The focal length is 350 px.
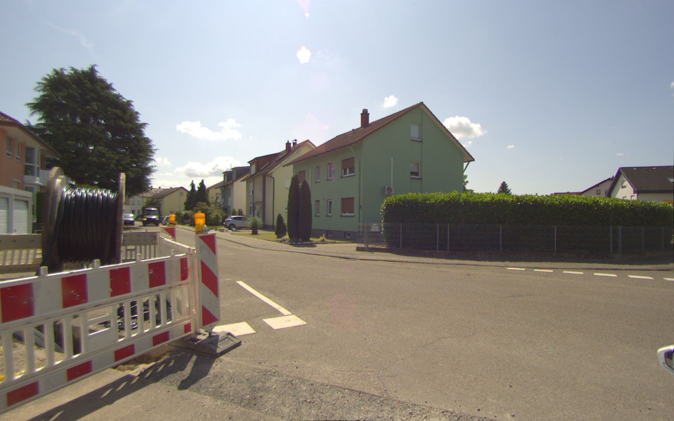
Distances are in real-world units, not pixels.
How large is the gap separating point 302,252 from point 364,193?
33.9 ft

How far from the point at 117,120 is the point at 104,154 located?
5.82 metres

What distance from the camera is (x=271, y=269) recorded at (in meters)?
8.90

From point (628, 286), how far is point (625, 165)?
70.3 meters

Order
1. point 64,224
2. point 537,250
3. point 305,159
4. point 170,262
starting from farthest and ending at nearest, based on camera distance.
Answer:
point 305,159 > point 537,250 > point 64,224 > point 170,262

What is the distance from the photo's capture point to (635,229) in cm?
1519

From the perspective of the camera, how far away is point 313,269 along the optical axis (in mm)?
8810

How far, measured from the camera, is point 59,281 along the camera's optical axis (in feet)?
25.2

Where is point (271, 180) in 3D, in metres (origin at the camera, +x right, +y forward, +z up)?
(-7.81, 39.47, 3.57)

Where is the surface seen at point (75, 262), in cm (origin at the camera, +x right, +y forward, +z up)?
(-702, 919, -126)

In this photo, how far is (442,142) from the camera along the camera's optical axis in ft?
89.5

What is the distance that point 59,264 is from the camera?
8.04 m

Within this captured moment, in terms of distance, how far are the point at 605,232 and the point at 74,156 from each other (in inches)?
1816

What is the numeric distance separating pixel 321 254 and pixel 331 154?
14.6 metres

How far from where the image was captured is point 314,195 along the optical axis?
94.8ft

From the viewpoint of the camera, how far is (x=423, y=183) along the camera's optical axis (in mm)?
26200

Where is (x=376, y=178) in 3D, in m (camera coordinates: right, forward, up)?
(2.52, 23.84, 2.27)

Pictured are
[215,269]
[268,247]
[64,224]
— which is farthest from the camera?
[268,247]

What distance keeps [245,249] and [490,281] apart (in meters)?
9.71

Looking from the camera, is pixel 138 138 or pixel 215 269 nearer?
pixel 215 269

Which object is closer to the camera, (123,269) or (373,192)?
(123,269)

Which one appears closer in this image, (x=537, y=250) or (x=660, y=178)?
(x=537, y=250)

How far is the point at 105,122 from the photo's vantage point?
141 ft
